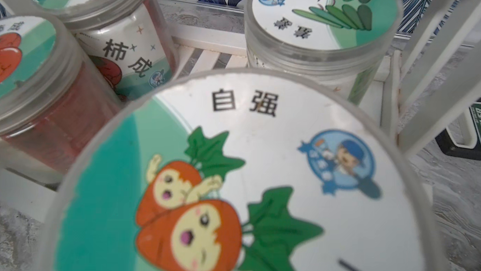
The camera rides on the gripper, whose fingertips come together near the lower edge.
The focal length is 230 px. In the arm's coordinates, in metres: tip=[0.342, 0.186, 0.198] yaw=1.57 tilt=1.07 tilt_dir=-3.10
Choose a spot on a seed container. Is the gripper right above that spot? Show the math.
Seed container: at (243, 218)
Where the gripper would land: (242, 267)
Gap right in the picture ~ 0.004 m
Gap up in the picture ~ 0.006 m
Picture right, in the arm's axes = (cos(yaw), sin(yaw)) = (cos(1.57), sin(1.57)) = (0.001, 1.000)
Picture up, in the arm's axes = (-sin(yaw), cos(yaw)) = (-1.000, 0.001)
Move = gap right * picture right + gap up * picture up = 0.004 * (0.001, 1.000) + 0.006 * (-1.000, 0.001) = (-0.006, 0.004) m
Target = tip + move = (0.342, 0.186) + (-0.006, 0.004) = (0.336, 0.190) m
Distance to move = sqrt((-0.006)**2 + 0.004**2) = 0.007 m
Lined up (within 0.02 m)? 0.007 < 0.02, so yes
